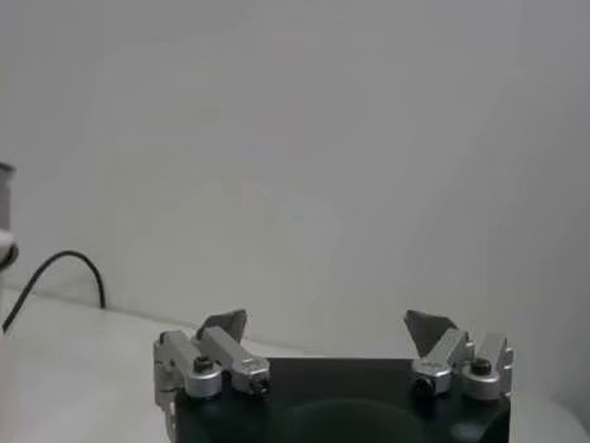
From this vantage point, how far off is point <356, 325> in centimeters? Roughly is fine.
approximately 53cm

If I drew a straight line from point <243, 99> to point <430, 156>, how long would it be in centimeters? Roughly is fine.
approximately 24cm

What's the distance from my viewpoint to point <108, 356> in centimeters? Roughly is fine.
approximately 49cm

